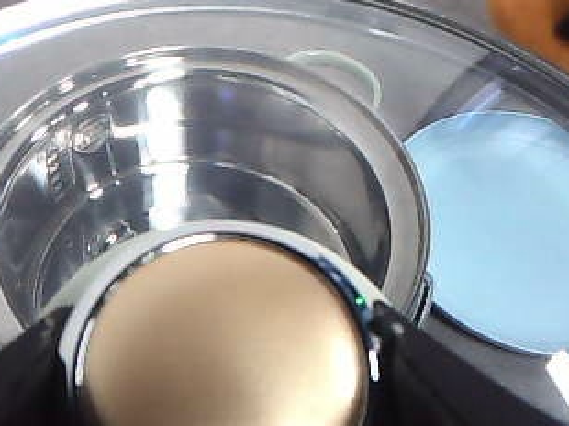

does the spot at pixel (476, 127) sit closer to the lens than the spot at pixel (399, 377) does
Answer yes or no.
No

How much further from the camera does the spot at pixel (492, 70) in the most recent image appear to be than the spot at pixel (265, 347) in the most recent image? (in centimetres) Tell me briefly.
10.2 cm.

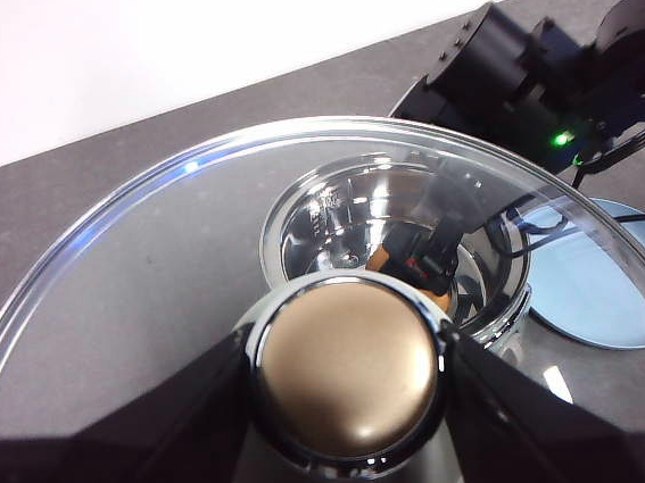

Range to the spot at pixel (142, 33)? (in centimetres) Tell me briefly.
Estimated at 75.1 cm.

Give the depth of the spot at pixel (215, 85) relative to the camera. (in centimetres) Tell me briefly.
Looks like 86.5 cm.

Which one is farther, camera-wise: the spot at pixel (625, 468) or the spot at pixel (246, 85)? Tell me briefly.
Looks like the spot at pixel (246, 85).

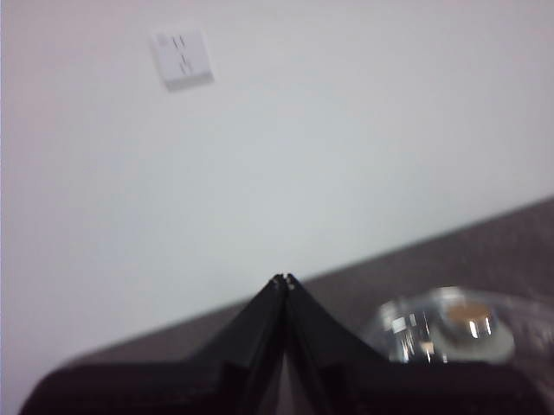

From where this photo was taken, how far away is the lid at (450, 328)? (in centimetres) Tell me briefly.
Roughly 35.4 cm.

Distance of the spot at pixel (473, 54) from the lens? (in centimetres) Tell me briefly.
84.2 cm.

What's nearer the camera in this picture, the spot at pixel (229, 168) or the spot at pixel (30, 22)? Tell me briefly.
The spot at pixel (30, 22), it seems.

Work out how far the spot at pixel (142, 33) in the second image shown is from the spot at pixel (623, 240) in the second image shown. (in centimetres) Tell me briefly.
About 74.9 cm, straight-line.

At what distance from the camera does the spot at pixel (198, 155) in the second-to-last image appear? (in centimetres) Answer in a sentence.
It's roughly 18.9 cm from the lens.

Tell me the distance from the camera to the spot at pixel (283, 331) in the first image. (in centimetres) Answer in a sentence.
That's 10.8 cm.

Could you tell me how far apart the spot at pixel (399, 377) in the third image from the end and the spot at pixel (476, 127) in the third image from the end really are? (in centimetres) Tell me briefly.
~54.8 cm

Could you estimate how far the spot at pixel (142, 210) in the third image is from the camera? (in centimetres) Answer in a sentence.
It's about 73.9 cm away.

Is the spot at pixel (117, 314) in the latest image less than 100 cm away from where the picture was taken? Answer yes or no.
Yes

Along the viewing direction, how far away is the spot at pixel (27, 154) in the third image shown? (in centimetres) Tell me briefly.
Somewhere near 65.2 cm.

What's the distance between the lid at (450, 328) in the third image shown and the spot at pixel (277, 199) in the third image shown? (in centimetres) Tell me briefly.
About 51.0 cm apart.

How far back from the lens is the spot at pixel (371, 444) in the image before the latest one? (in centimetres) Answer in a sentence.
It's about 9.6 cm away.

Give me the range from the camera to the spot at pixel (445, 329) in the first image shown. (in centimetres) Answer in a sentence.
It's roughly 54.7 cm from the lens.

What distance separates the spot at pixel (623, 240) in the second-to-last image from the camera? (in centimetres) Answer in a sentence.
Its depth is about 16.2 cm.

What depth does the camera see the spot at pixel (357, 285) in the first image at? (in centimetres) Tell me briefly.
11.6 cm, roughly.

